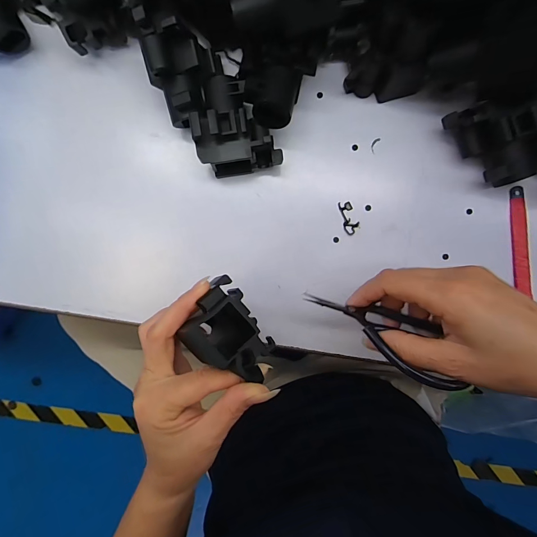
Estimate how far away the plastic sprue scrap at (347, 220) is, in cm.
29.3
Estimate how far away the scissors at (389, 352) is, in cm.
23.3
